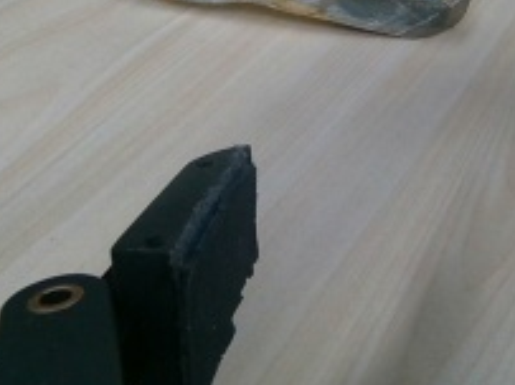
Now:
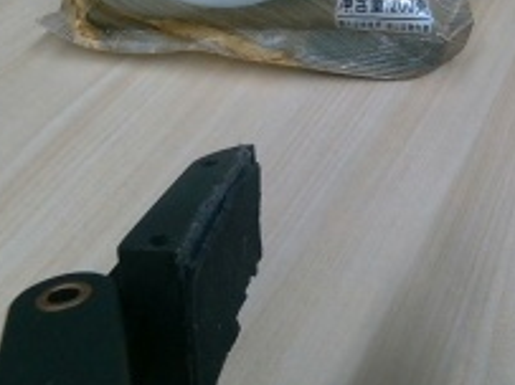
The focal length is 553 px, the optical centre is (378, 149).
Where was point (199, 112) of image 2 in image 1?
[248, 50]
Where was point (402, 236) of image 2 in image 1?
[403, 148]
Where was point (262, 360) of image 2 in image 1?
[289, 222]
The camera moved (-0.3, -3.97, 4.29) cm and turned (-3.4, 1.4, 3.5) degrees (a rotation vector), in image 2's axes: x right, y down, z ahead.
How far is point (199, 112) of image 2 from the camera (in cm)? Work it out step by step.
Same point in image 1: (248, 50)
Lens distortion: small
Corrected for the turn = (248, 50) rotated by (3.4, -1.4, -3.5) degrees = (225, 24)
Disparity in y = 24 − 112 = -88 px
Pixels from centre = 24 − 149 = -125 px
Depth = (focal length × move down − pixels from centre × move ahead) / disparity = (553 × (-3.97) − (-125) × 4.29) / (-88) = (-2195.41 − (-536.25)) / (-88) = -1659.16 / (-88) = 18.9 cm
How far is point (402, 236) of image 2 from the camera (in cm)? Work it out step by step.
Same point in image 1: (403, 148)
Lens distortion: small
Corrected for the turn = (403, 148) rotated by (3.4, -1.4, -3.5) degrees = (388, 114)
Disparity in y = 114 − 236 = -122 px
Pixels from centre = 114 − 149 = -35 px
Depth = (focal length × move down − pixels from centre × move ahead) / disparity = (553 × (-3.97) − (-35) × 4.29) / (-122) = (-2195.41 − (-150.15)) / (-122) = -2045.26 / (-122) = 16.8 cm
